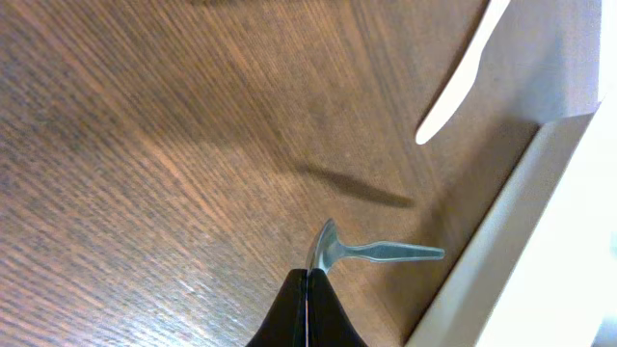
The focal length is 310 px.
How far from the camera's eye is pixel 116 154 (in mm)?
99

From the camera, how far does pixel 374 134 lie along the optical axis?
0.564 feet

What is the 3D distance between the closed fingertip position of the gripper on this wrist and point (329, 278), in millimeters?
78

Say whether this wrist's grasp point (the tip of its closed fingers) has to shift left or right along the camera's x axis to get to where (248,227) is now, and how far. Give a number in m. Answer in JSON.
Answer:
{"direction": "left", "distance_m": 0.025}

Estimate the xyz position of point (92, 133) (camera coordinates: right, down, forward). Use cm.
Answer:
(-6.6, -1.2, 9.4)

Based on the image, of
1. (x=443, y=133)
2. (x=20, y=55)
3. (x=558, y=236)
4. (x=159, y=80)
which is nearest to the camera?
(x=20, y=55)

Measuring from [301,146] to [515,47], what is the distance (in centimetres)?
23.7

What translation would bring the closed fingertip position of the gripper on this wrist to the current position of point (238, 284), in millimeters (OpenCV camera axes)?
(-30, 14, 39)

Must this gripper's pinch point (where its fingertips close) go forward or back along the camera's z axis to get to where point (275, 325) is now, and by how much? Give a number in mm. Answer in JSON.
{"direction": "back", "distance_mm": 34}

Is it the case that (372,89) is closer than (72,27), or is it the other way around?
(72,27)

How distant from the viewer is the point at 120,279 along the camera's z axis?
0.345 ft

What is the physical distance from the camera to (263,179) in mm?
134

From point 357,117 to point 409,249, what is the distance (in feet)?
0.344

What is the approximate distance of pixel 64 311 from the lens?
0.097 metres

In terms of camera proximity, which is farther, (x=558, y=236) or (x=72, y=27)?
(x=558, y=236)

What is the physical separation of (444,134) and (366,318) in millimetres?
134

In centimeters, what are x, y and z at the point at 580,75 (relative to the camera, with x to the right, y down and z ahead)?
(34.4, -12.5, 39.3)

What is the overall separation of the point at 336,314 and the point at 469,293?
19.7cm

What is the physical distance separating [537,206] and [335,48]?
0.205 metres

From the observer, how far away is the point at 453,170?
0.233 meters

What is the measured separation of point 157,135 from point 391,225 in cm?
14.4

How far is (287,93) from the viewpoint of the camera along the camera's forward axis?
134 millimetres

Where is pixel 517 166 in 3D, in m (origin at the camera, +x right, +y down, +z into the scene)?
(0.203, -0.008, 0.303)

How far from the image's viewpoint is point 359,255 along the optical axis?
0.595 feet

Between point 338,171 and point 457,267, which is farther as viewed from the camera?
point 457,267

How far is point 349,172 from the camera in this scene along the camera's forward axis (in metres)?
0.165

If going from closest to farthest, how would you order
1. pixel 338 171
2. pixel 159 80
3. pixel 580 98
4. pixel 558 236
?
pixel 159 80 < pixel 338 171 < pixel 558 236 < pixel 580 98
